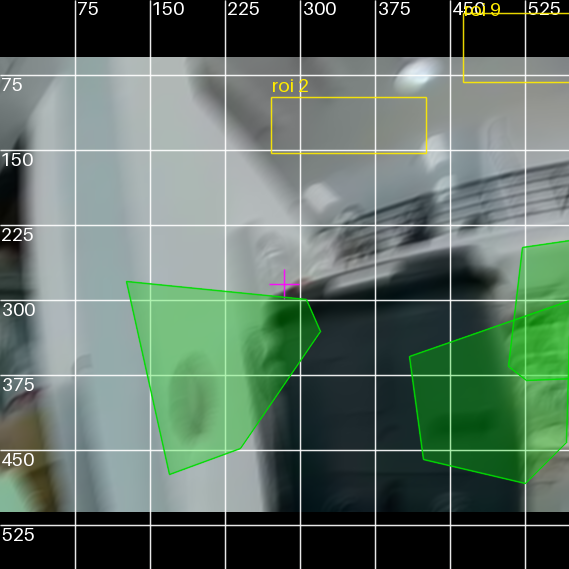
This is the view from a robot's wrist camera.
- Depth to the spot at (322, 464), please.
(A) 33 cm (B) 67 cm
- B
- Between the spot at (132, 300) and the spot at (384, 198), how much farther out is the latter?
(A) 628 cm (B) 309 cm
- A
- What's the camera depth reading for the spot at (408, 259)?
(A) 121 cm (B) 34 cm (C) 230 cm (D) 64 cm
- D
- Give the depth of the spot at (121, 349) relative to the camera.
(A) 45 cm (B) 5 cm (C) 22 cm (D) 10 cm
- A
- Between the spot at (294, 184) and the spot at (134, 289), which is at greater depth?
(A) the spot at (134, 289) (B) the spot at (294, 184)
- B
